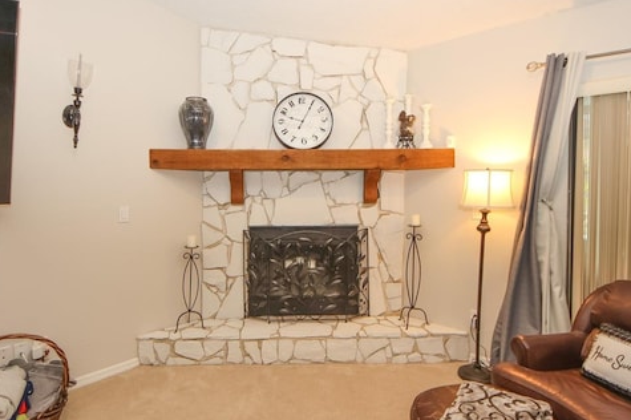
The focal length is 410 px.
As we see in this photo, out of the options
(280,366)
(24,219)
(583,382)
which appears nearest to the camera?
(583,382)

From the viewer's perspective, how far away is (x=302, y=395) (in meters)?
2.64

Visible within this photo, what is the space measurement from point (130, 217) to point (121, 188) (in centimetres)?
21

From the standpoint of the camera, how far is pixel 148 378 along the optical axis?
292 centimetres

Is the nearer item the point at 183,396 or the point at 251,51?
the point at 183,396

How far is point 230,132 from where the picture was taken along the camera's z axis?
3385mm

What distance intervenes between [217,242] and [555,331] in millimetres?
2591

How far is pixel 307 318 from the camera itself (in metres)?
3.41

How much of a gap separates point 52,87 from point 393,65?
96.5 inches

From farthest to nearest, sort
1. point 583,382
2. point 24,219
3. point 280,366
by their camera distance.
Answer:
1. point 280,366
2. point 24,219
3. point 583,382

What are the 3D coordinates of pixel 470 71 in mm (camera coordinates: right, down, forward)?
(1219, -1086, 3039)

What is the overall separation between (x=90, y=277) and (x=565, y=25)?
3.54m

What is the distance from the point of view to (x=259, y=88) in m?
3.39

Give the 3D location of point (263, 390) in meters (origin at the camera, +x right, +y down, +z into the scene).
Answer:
(-0.32, 1.16, 2.71)

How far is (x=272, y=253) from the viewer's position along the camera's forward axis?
341 cm

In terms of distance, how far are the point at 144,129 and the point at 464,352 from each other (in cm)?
290

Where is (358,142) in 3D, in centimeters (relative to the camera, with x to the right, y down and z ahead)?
(37, -58, 345)

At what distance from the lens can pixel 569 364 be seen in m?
2.07

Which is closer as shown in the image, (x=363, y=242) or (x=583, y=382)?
(x=583, y=382)

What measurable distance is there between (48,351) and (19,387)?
0.41 m

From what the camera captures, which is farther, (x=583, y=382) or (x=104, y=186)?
(x=104, y=186)

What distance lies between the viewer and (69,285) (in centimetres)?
273

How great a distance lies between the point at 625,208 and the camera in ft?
7.66
